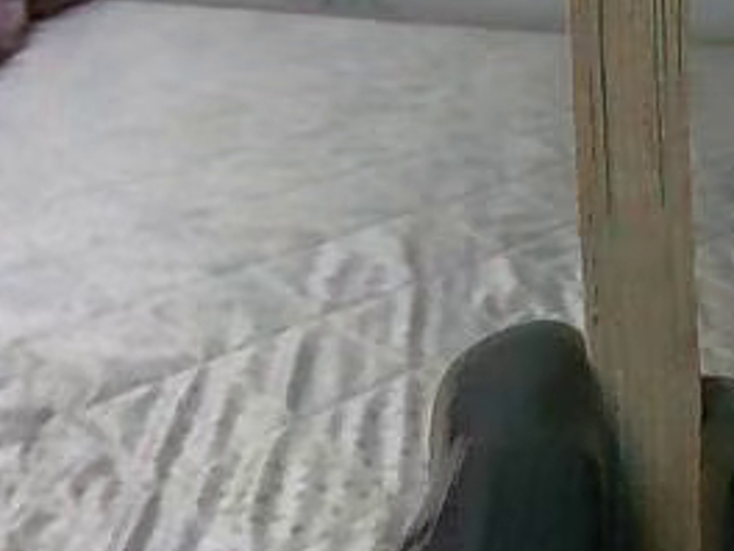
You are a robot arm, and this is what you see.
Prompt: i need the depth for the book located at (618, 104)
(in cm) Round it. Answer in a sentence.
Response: From where the picture was taken, the book located at (618, 104) is about 9cm away.

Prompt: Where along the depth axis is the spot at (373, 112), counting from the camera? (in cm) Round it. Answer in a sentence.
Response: In this image, the depth of the spot at (373, 112) is roughly 119cm.

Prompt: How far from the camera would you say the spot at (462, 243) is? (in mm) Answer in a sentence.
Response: The spot at (462, 243) is at a depth of 946mm.

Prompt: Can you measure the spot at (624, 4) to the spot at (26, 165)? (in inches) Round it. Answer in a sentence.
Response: As the crow flies, the spot at (624, 4) to the spot at (26, 165) is 40in.

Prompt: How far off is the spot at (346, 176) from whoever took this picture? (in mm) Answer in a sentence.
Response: From the viewpoint of this photo, the spot at (346, 176) is 1055mm away.

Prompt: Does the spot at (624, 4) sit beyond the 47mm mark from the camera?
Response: Yes.

